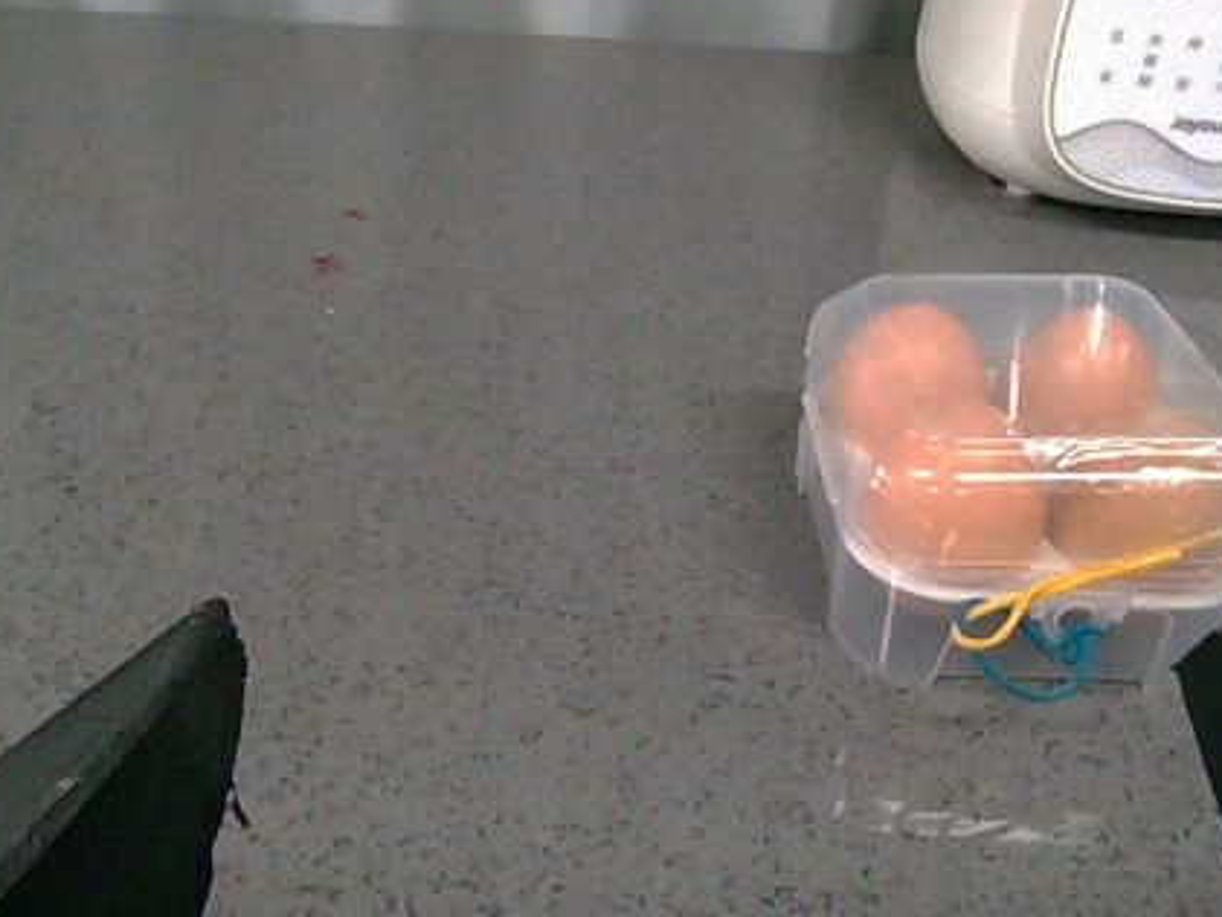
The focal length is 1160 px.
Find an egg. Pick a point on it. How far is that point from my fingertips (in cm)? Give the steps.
Where the fingertips would meet: at (712, 645), depth ~ 10.2 cm
Egg: at (912, 367), depth ~ 29.2 cm
Forward = object depth - fingertip depth = 29.2 - 10.2 = 19.0 cm
Right of the fingertips ~ 6.7 cm
Down from the fingertips ~ -3.0 cm
Distance = sqrt(forward**2 + right**2 + down**2) = sqrt(19.0**2 + 6.7**2 + (-3.0)**2) = 20.4 cm
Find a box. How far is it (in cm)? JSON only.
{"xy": [1008, 433], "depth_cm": 25.2}
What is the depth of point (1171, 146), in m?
0.47
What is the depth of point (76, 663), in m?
0.26
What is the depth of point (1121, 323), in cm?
30.1
